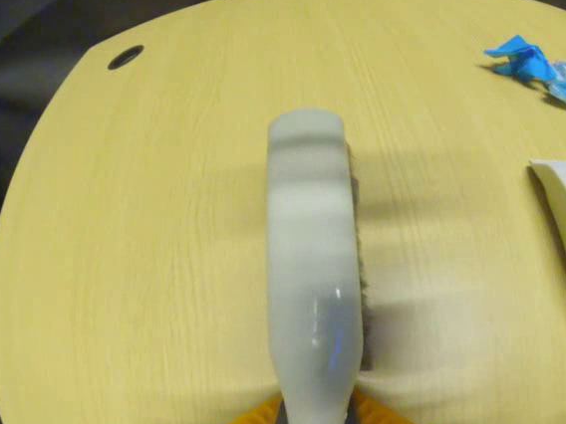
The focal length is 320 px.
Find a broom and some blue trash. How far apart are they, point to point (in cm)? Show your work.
Broom: at (313, 259), depth ≈ 12.6 cm
Blue trash: at (536, 68), depth ≈ 17.5 cm
Offset across the image ≈ 26.6 cm
Depth offset = 17.5 − 12.6 = 4.9 cm
Distance = √(offset across the image² + depth offset²) = √(26.6² + 4.9²) = 27.0 cm
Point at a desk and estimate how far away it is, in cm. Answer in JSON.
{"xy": [124, 240], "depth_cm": 19.8}
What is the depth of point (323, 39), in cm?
23.8
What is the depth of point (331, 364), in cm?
11.4
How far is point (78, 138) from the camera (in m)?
0.246
